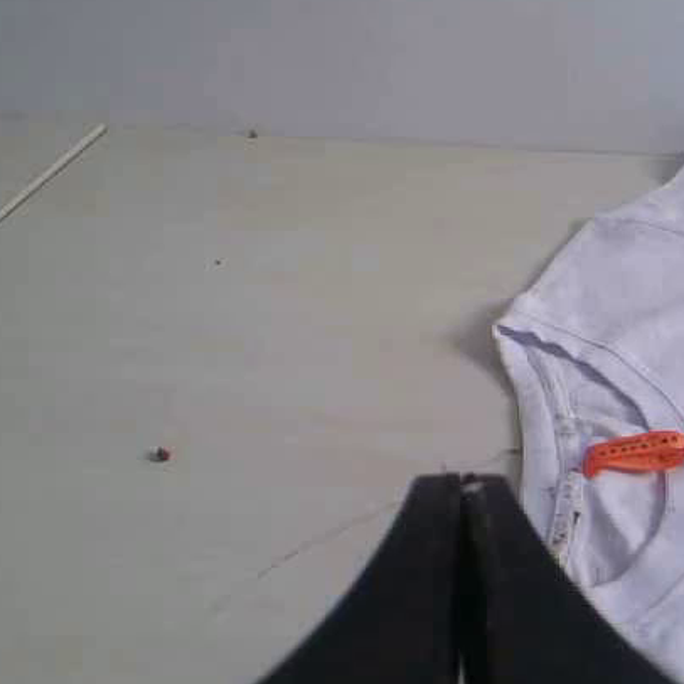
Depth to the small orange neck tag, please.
Roughly 36.9 centimeters.
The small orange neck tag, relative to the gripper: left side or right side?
Easy: right.
